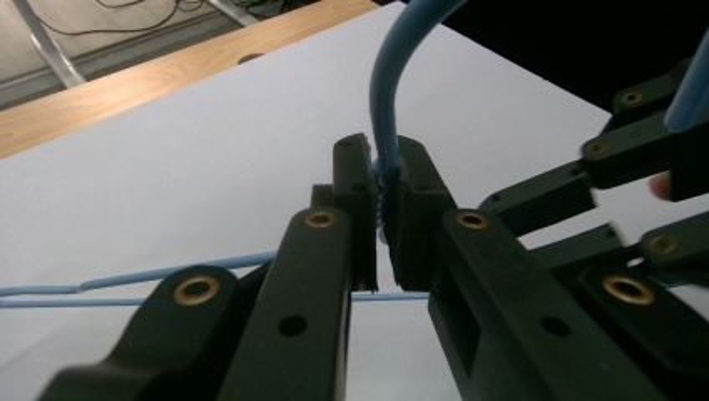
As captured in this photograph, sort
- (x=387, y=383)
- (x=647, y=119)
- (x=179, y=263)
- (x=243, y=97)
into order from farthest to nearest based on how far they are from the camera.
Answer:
(x=243, y=97) → (x=179, y=263) → (x=387, y=383) → (x=647, y=119)

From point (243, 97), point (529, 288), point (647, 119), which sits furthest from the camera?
point (243, 97)

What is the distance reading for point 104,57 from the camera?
149.9 centimetres

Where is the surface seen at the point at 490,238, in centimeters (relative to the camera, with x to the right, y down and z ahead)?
(2.8, 0.8, 7.4)

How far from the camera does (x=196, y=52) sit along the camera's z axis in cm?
46.2

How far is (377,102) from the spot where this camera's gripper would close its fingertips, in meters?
0.03

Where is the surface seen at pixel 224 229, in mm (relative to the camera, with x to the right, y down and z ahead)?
(-103, 23, 286)

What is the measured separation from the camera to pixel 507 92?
1.440 ft

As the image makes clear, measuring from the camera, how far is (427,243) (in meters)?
0.09

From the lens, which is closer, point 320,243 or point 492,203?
point 320,243

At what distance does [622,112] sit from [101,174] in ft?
1.18

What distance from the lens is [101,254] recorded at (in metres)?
0.26

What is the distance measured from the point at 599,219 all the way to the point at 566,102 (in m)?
0.18

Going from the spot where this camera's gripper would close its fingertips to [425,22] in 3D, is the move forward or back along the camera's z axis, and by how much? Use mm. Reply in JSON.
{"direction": "back", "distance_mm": 37}

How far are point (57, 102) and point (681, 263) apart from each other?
507 mm

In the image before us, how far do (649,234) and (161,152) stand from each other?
1.139 ft

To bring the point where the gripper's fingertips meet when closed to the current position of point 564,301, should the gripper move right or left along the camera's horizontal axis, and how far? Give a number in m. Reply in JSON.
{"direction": "right", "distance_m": 0.029}

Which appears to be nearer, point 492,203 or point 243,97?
point 492,203

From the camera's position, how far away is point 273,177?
0.32 meters

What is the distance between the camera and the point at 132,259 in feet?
0.86

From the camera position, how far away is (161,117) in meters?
0.35

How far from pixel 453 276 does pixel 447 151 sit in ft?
1.01

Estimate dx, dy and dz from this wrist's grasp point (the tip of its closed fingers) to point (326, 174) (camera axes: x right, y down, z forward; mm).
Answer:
(-30, -19, 223)

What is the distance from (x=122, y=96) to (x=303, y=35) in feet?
0.80

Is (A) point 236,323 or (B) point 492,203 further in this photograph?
(B) point 492,203

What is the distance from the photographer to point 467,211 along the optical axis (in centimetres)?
8.4

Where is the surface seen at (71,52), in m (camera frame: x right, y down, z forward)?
(-1.178, -0.616, 1.494)
